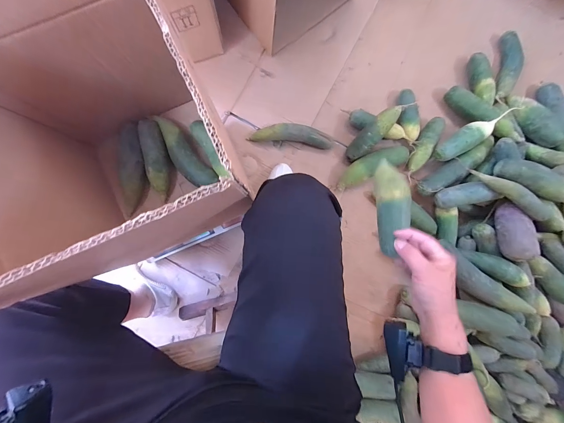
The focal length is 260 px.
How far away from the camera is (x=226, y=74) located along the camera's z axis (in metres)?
0.771

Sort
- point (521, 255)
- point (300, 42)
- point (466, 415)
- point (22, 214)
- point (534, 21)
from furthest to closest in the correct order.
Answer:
point (534, 21) → point (300, 42) → point (521, 255) → point (22, 214) → point (466, 415)

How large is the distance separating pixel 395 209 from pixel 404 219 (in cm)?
2.0

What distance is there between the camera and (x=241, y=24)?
778 millimetres

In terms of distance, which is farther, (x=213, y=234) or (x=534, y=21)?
(x=534, y=21)

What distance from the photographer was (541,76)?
91.7cm

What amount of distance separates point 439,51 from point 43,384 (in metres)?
1.181

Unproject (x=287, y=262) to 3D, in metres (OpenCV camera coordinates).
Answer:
(0.007, 0.067, 0.341)

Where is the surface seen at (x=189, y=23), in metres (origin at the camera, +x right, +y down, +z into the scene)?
(-0.224, -0.454, 0.621)

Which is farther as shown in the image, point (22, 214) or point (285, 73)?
point (285, 73)

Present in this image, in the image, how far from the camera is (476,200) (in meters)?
0.731

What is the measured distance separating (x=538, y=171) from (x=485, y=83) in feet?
1.036

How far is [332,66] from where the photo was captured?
2.602ft

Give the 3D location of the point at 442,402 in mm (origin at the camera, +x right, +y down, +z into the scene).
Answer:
(199, 236, 318)

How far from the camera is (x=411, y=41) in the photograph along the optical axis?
0.836 m

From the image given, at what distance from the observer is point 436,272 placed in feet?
1.115

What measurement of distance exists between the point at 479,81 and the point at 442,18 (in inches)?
9.82

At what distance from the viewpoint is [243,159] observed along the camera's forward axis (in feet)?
2.515

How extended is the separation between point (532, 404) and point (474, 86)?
0.964m

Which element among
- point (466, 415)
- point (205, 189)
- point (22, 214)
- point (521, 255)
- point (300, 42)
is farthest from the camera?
point (300, 42)

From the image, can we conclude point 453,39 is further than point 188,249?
Yes

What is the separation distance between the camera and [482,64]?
0.796 meters

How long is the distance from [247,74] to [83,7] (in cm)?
49.0
